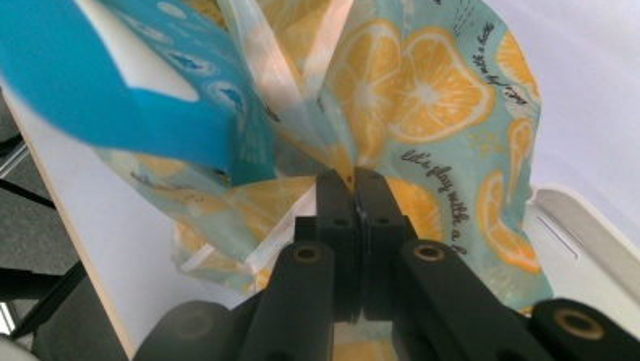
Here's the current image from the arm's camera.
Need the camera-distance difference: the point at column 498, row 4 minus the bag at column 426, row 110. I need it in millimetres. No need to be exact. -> Around 146 mm deeper.
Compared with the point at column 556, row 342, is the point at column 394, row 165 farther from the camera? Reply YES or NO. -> YES
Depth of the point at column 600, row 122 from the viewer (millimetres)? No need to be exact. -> 254 mm from the camera.
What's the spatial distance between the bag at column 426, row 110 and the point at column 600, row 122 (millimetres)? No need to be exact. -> Around 197 mm.
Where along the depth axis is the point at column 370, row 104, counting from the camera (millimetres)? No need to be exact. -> It's about 120 mm away.
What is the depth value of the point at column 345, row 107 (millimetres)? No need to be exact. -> Roughly 123 mm.
